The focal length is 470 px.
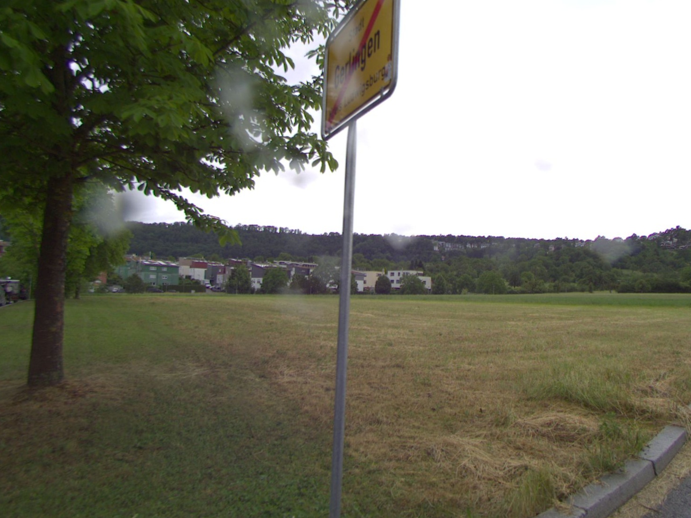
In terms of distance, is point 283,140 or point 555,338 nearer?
point 283,140

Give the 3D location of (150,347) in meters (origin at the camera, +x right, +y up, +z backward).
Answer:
(-3.61, -1.57, -8.68)

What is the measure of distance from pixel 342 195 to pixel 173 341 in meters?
7.86

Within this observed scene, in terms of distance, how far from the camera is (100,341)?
9555 millimetres

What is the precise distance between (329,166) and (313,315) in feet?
48.2

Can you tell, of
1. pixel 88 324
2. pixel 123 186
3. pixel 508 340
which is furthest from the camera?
pixel 88 324

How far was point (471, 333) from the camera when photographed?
12.2 m

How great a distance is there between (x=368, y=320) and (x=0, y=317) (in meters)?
11.6

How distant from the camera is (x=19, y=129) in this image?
3.60 meters

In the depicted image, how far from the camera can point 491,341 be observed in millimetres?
10075

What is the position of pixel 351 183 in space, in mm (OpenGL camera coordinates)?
(30, 401, -2591)

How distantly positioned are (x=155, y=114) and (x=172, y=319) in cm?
1406

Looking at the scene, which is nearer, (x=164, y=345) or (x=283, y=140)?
(x=283, y=140)

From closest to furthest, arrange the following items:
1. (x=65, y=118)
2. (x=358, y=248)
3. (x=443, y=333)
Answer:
1. (x=358, y=248)
2. (x=65, y=118)
3. (x=443, y=333)

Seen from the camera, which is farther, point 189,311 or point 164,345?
point 189,311

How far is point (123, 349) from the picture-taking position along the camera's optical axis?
27.5ft

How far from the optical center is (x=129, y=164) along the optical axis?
19.4ft

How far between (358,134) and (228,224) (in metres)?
3.39

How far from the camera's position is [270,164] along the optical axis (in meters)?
3.89

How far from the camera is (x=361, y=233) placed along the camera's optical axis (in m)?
2.57

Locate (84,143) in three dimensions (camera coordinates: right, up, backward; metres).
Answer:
(-2.52, 1.07, -4.55)

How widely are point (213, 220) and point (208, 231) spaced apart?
6.5 inches

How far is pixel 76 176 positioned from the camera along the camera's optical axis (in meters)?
5.66
